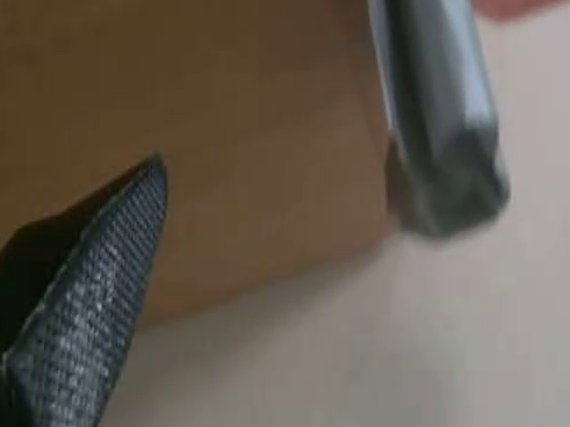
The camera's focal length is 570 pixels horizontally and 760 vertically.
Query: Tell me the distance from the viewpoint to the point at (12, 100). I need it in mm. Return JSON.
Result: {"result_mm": 166}
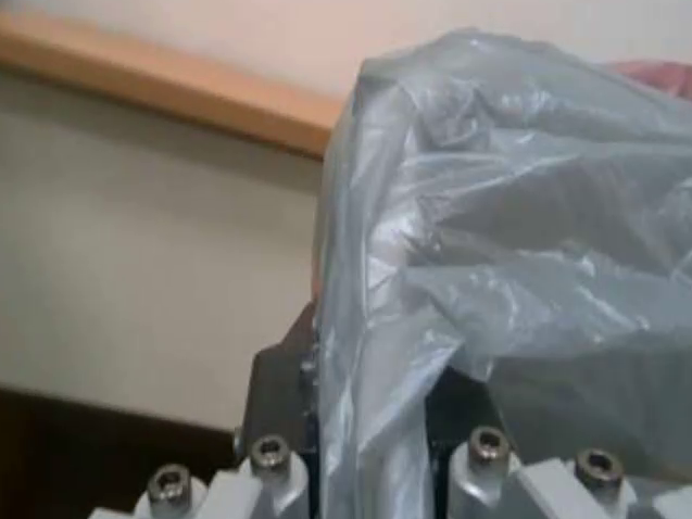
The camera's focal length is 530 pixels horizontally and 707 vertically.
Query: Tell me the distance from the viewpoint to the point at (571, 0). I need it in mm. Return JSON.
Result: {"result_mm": 675}
